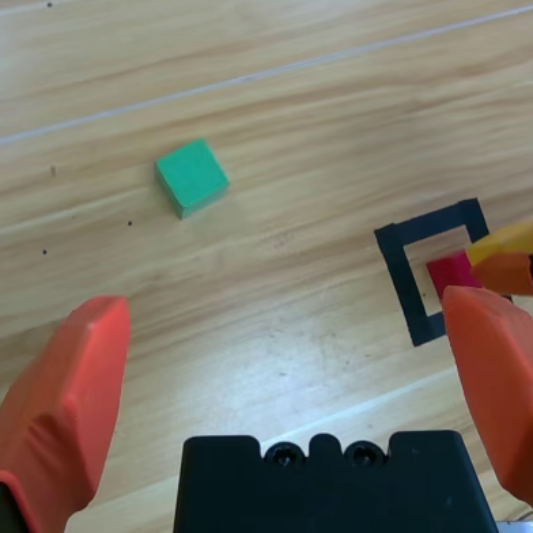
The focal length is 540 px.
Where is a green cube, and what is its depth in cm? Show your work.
Location: (192, 176)
Opposite edges: (177, 151), (207, 204)
Size in pixels = sqrt((207 - 177)^2 + (204 - 151)^2) = 61 px
Actual size ≈ 4.4 cm
Distance from the camera = focal length * actual size / size in pixels = 540 * 4.4 / 61 = 39.0 cm
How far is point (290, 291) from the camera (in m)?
0.432
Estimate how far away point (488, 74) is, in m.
0.483
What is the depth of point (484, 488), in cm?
44.2
